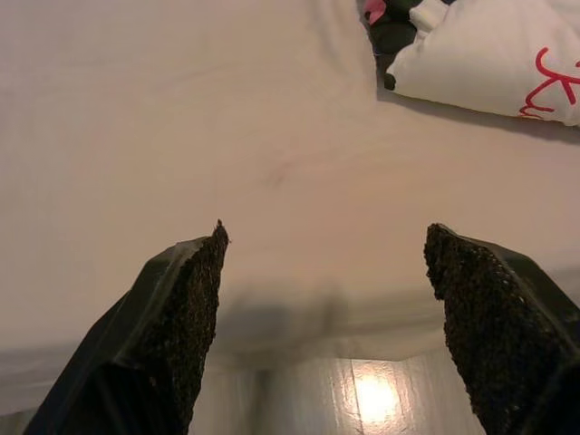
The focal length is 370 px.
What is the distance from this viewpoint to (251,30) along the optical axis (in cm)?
38.4

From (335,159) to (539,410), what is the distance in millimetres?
274

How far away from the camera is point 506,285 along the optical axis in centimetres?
7.1

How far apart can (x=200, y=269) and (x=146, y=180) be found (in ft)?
0.88

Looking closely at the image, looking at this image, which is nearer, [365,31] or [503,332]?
[503,332]

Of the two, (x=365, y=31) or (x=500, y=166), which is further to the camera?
(x=365, y=31)

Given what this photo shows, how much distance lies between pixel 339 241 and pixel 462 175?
11.7cm

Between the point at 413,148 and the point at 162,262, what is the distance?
0.28 m

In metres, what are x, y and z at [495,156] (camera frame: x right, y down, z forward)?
(0.172, -0.048, 0.307)

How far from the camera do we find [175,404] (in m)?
0.07

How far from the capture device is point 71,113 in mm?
359

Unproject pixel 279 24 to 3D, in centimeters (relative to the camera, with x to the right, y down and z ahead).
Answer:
(-1.1, -19.8, 38.4)

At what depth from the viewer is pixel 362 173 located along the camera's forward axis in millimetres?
317

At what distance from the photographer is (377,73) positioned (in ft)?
1.15

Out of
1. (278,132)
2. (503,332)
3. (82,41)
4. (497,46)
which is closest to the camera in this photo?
(503,332)

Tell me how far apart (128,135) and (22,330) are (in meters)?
0.19

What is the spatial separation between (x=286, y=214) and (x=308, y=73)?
0.15m

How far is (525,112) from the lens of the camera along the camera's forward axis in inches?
11.35

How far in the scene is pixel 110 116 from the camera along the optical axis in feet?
1.17

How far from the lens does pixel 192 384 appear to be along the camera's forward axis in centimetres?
7.9

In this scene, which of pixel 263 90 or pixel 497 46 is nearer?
pixel 497 46

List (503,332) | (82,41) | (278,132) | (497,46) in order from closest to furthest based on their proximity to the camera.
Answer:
(503,332) → (497,46) → (278,132) → (82,41)

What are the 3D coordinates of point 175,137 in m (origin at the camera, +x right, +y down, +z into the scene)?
(-0.107, -0.071, 0.343)
